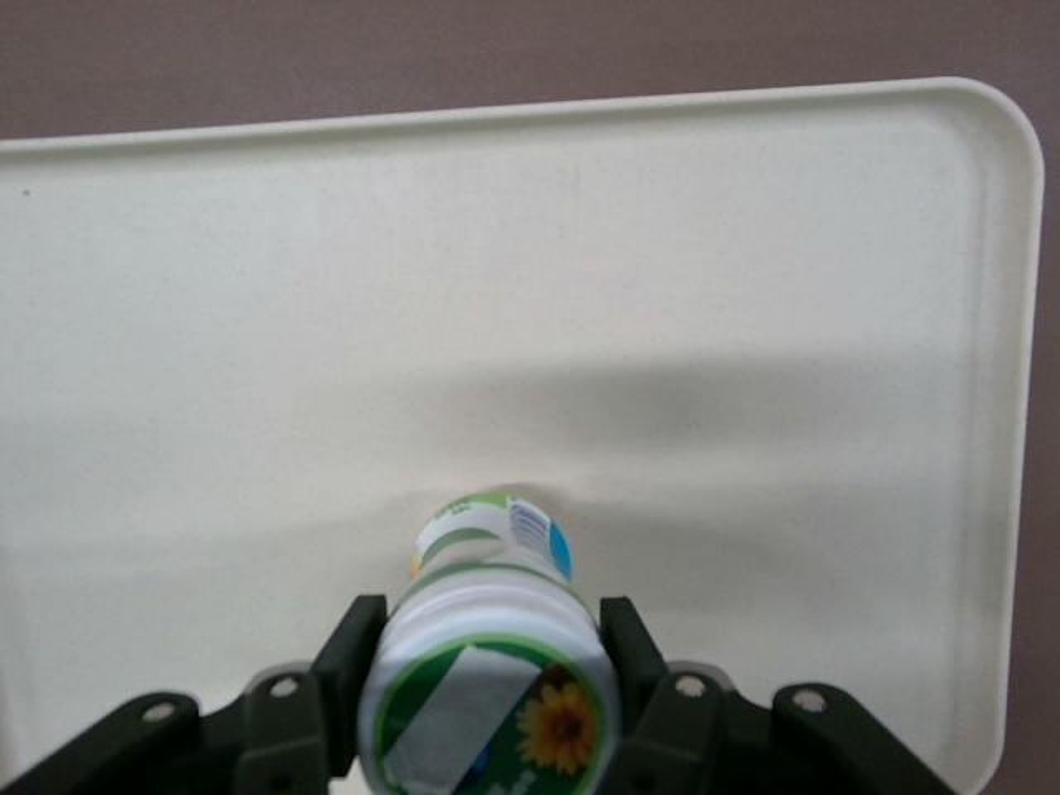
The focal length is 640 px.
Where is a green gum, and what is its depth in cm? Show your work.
Location: (482, 679)
Endpoints: (380, 644), (600, 644)
Size in pixels = 600 - 380 = 220 px
Real size ≈ 4.4 cm
Depth = focal length × real size / size in pixels = 640 × 4.4 / 220 = 12.8 cm
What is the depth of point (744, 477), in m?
0.229
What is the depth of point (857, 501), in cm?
23.1
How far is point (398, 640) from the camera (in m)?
0.125
